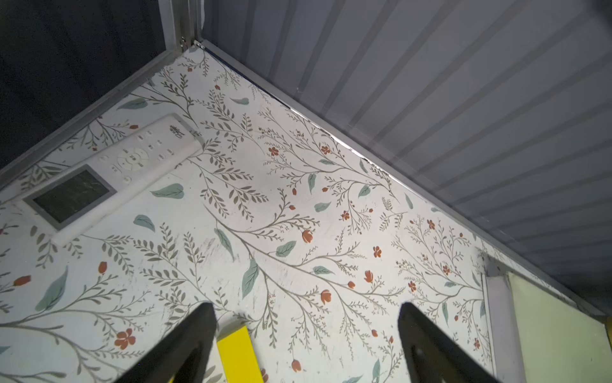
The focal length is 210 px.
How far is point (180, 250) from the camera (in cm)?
22.9
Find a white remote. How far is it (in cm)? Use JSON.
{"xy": [67, 204], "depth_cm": 19.2}
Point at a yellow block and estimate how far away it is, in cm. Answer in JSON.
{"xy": [236, 353], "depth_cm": 20.4}
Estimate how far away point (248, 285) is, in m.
0.24
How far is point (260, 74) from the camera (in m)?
0.40
